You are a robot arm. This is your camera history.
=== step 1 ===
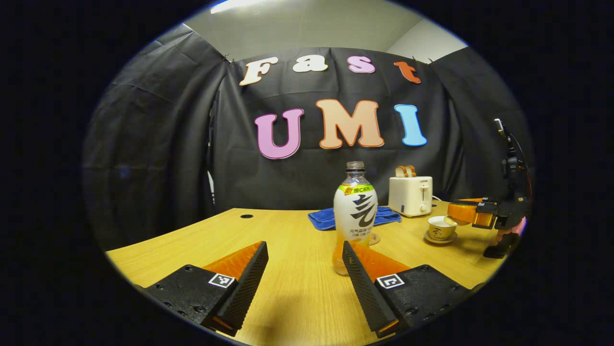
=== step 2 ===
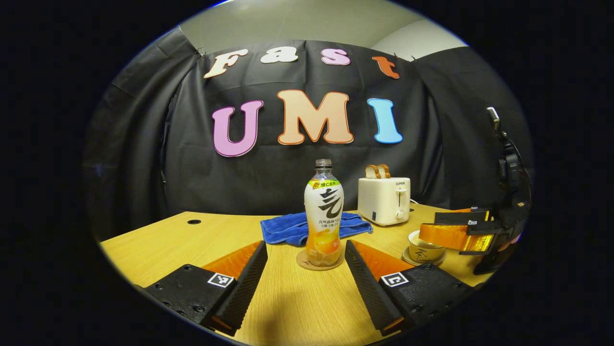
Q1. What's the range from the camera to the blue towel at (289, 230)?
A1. ~36.5 cm

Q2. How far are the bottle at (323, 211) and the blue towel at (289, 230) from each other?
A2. ~19.9 cm

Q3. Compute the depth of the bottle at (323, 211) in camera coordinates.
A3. ~20.7 cm

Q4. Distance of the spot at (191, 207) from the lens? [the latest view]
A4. ~57.9 cm

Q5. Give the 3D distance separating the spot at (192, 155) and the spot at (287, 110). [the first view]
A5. ~56.2 cm

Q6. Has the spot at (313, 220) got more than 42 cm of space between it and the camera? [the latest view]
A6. No

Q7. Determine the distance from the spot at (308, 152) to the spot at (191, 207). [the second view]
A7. ~63.6 cm

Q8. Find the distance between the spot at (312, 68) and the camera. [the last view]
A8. ~65.1 cm

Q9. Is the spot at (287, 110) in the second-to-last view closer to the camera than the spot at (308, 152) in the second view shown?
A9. No

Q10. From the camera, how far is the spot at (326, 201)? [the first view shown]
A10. ~75.6 cm

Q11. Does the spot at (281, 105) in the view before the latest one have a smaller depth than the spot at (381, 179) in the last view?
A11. No

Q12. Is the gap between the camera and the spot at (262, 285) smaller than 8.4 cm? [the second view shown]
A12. No

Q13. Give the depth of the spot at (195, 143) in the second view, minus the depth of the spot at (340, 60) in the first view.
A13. -14.4 cm

